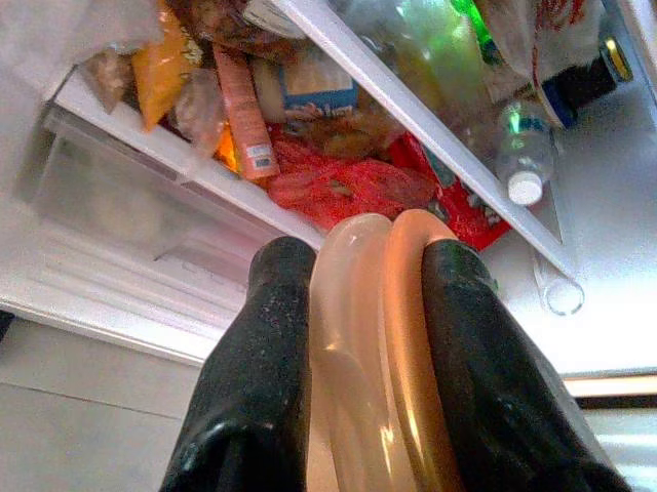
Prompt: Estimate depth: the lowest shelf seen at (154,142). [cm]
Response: 41.6 cm.

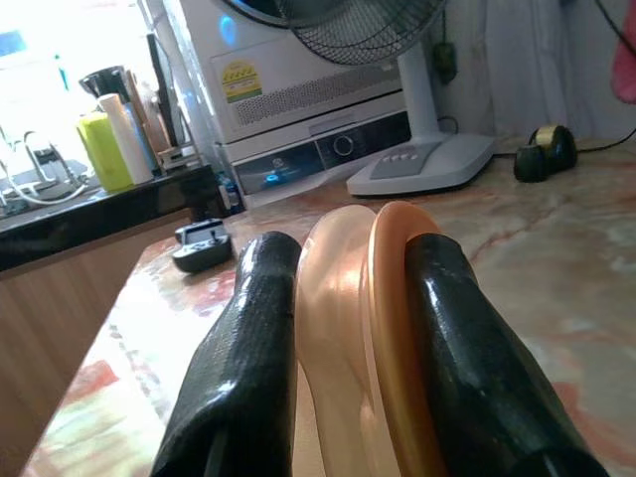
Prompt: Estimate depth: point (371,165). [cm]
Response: 78.7 cm.

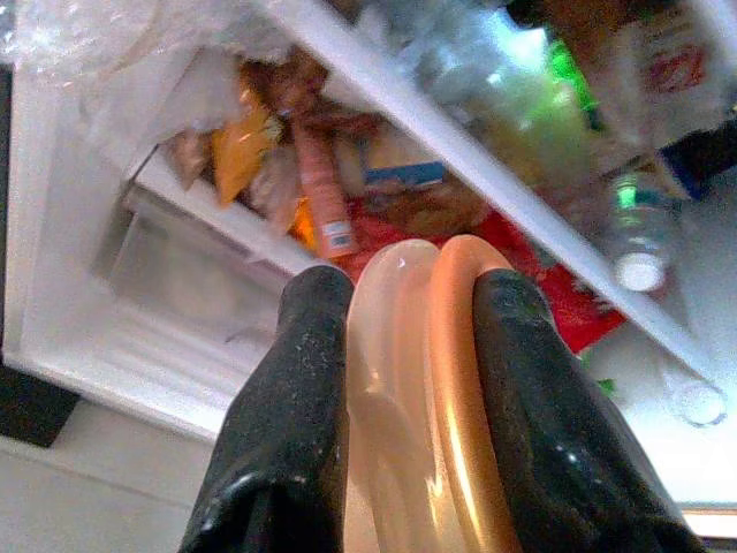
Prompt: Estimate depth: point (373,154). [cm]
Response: 47.1 cm.

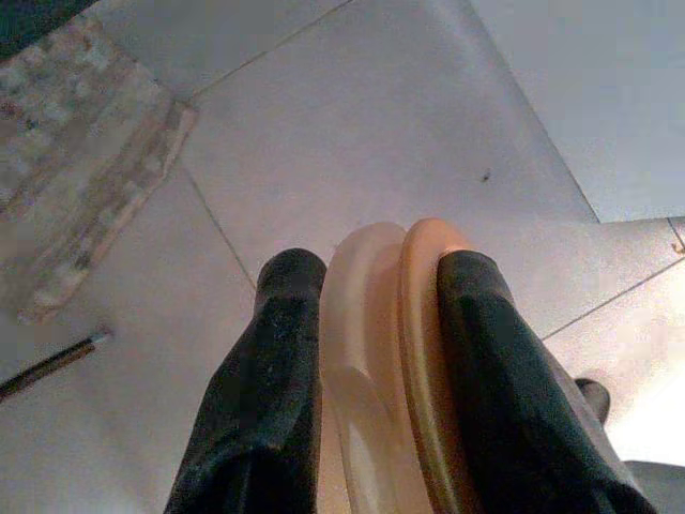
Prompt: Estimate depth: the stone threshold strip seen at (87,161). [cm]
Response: 64.7 cm.

